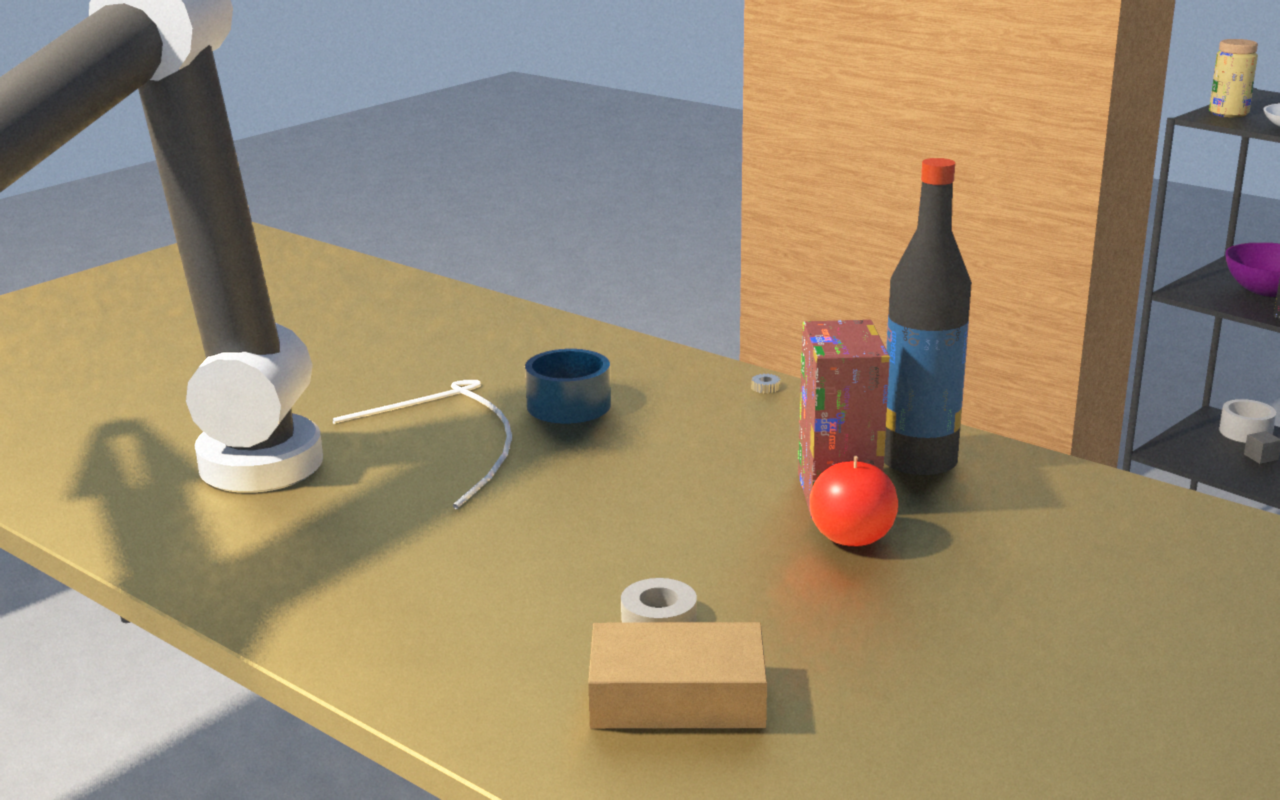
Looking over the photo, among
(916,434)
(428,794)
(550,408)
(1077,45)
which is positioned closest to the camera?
(916,434)

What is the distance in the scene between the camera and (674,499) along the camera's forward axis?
1.446m

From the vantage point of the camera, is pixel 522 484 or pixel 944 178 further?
pixel 522 484

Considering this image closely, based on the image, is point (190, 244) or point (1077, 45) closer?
point (190, 244)

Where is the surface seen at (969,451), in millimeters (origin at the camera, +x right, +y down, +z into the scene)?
(330, 52, 1531)

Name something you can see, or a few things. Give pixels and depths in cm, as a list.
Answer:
- bottle (928, 335): 142.6 cm

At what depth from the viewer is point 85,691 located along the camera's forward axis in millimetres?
2752

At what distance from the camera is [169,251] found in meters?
2.152

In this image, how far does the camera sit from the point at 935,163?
139.3 centimetres

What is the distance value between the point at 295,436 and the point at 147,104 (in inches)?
13.69

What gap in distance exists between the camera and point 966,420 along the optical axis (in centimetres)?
336.5

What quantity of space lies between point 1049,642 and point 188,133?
0.854 meters

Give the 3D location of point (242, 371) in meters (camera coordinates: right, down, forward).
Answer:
(-0.371, -0.027, 1.426)

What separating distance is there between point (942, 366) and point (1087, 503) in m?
0.185

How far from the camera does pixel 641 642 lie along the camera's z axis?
114.8 centimetres

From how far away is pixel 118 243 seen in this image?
5.143 meters

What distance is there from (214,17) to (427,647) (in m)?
0.586

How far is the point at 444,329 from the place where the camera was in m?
1.860
